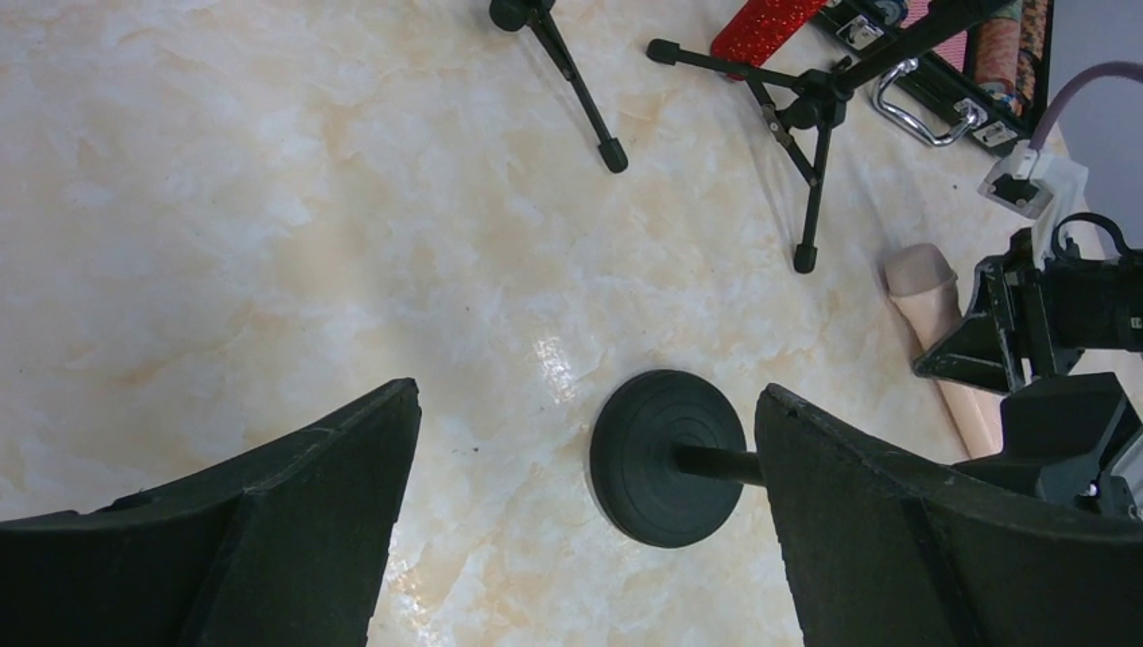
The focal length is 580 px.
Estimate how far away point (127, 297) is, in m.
0.265
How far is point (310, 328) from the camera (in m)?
0.296
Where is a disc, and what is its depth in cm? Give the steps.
Location: (669, 506)
Opposite edges: (668, 371), (668, 546)
Span in the image = 546 - 371 = 175 px
Real span ≈ 10.6 cm
Distance from the camera = focal length * real span / span in the image = 580 * 10.6 / 175 = 35.1 cm
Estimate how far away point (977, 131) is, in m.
0.539
